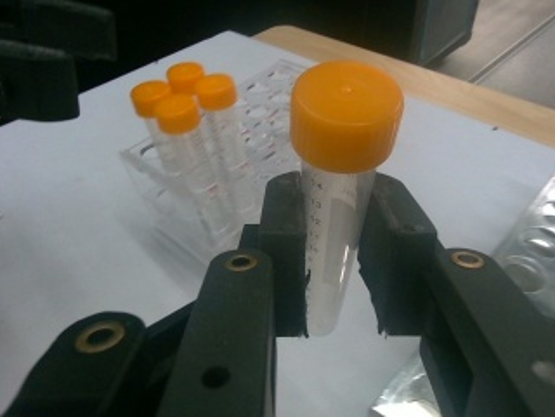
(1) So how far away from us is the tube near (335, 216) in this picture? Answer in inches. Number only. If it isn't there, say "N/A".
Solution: 3.0
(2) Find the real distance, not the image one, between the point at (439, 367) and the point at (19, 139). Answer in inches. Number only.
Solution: 18.0
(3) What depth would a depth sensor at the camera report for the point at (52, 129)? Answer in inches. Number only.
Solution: 16.4
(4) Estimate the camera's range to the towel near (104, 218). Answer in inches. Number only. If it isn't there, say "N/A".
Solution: N/A
